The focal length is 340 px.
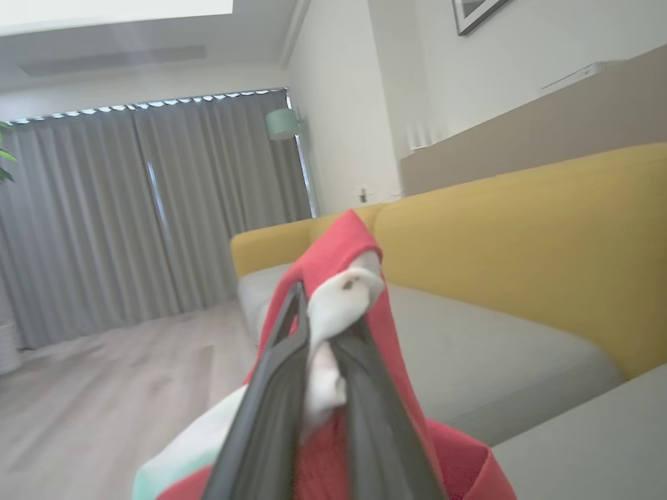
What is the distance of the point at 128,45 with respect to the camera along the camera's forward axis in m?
2.783

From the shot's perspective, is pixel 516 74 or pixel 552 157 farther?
pixel 516 74

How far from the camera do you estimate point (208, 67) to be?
3388mm

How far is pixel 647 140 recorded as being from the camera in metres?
0.808

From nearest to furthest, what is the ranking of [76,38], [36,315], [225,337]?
[225,337], [76,38], [36,315]

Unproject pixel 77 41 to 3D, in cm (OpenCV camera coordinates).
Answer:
(-200.9, -164.9, 256.0)

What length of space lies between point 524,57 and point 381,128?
0.773 m

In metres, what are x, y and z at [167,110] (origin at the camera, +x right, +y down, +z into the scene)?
(-1.637, -1.380, 3.304)

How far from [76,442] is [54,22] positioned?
9.009ft

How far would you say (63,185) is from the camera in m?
3.009

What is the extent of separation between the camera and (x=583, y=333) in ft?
2.302

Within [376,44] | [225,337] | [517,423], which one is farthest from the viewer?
[225,337]

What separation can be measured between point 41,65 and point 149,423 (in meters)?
3.198

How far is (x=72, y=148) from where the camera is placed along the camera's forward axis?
9.951ft

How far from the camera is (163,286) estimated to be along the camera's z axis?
10.779 ft

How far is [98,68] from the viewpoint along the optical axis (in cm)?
298.0

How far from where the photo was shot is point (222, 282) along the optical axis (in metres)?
3.464

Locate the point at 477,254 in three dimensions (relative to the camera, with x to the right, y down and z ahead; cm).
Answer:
(40.5, 1.4, 97.4)

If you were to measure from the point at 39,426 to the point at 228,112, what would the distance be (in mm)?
3068

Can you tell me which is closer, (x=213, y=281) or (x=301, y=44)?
(x=301, y=44)

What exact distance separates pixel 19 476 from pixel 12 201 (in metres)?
2.867

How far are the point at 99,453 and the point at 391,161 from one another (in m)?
1.865

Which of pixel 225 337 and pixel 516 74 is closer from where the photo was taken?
pixel 516 74
